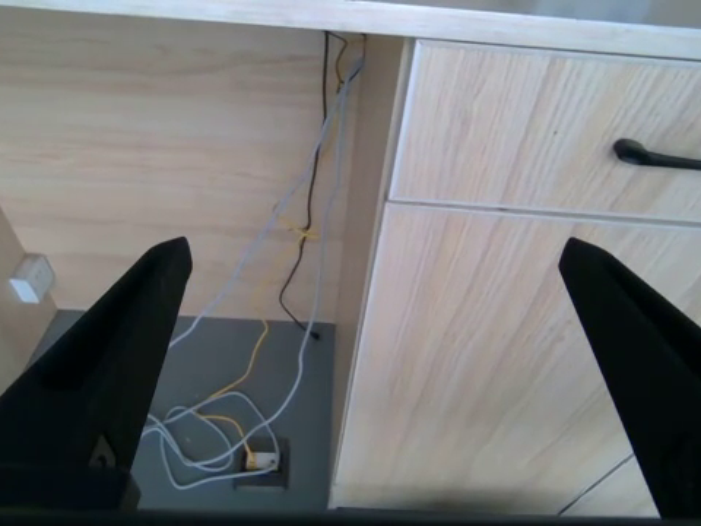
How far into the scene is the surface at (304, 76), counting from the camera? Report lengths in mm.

799 mm, roughly.

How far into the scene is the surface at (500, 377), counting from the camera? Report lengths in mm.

548 mm, roughly.

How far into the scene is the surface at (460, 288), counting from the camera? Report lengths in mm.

448 mm, roughly.

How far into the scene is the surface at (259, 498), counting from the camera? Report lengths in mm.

970 mm, roughly.

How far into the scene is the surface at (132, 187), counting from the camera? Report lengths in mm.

961 mm, roughly.

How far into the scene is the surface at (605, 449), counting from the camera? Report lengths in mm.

652 mm, roughly.

